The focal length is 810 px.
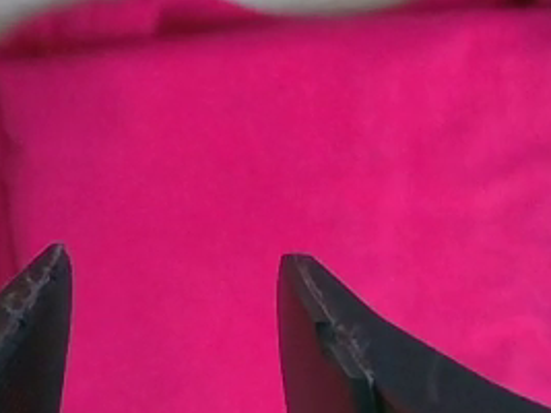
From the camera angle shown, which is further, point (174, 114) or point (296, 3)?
point (296, 3)

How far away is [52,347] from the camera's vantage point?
0.12 metres

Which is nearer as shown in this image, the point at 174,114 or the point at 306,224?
the point at 174,114

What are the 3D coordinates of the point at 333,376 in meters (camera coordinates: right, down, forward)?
(0.006, 0.019, 0.093)

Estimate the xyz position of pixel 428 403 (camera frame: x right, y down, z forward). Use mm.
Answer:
(14, 18, 79)

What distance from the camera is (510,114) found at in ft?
0.94

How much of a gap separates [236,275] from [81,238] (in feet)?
0.17

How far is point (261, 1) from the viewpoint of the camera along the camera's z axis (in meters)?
0.24

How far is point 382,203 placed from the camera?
26.6 cm

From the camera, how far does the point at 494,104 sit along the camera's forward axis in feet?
0.92

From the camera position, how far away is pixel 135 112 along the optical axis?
20.9cm

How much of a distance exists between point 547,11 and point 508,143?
0.05 meters

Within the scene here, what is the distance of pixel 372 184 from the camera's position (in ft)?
0.85

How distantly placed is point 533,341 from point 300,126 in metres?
0.15

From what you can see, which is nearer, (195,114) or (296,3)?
(195,114)

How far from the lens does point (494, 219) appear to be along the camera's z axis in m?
0.30

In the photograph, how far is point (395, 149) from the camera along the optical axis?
0.26 meters

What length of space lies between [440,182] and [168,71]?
0.11m

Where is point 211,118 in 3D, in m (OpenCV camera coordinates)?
(-0.018, -0.024, 0.220)
